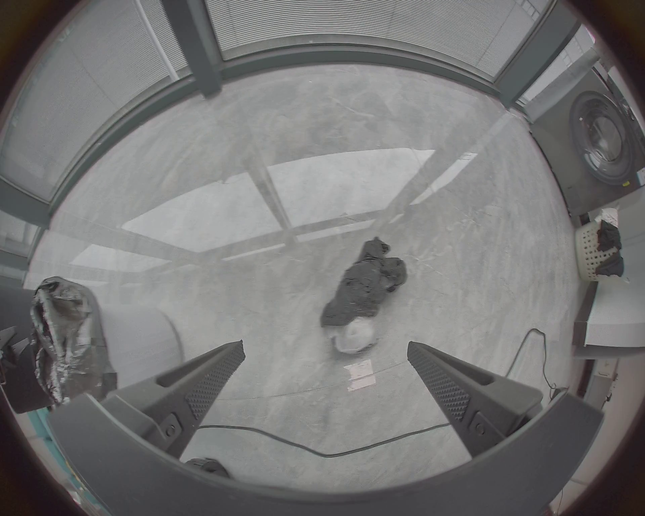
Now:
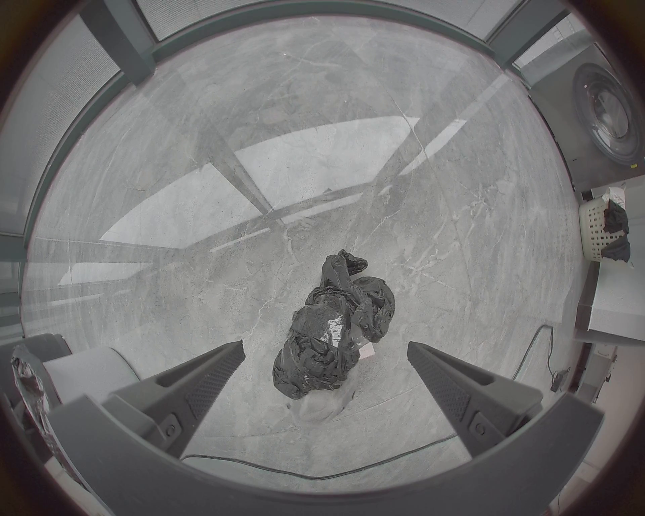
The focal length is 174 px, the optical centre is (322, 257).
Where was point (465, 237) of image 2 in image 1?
[456, 243]
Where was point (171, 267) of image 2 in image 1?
[246, 241]
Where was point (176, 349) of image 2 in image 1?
[233, 306]
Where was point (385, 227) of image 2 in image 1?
[400, 231]
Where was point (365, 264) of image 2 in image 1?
[388, 249]
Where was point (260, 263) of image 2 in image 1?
[318, 244]
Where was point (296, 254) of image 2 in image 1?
[342, 241]
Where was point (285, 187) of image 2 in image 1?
[337, 198]
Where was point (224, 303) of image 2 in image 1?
[287, 270]
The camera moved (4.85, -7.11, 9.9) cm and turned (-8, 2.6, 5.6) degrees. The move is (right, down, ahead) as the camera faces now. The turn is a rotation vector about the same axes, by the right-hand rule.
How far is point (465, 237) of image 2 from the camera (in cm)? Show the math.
Match in image 1: (456, 243)
Lens distortion: too large to triangulate
Depth ≈ 21.9 cm
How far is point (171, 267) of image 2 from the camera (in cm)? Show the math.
Match in image 1: (246, 241)
Lens distortion: too large to triangulate
Depth ≈ 19.3 cm
